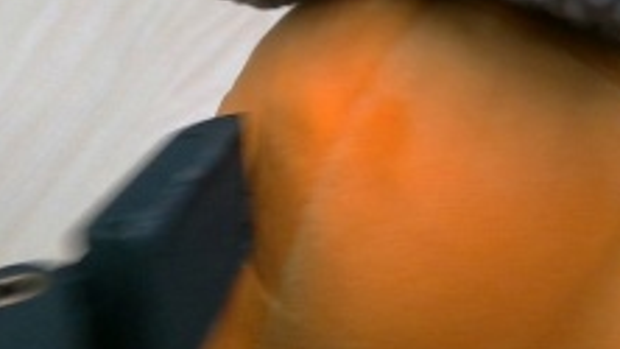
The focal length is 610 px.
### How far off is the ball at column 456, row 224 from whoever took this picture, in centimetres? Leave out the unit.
8.3

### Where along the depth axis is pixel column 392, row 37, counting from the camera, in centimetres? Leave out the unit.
8.8

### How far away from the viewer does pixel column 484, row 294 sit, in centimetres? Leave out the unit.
8.3

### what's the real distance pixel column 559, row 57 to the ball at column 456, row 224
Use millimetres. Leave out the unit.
29

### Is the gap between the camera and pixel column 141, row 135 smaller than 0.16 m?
no

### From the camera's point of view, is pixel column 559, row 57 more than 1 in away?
yes

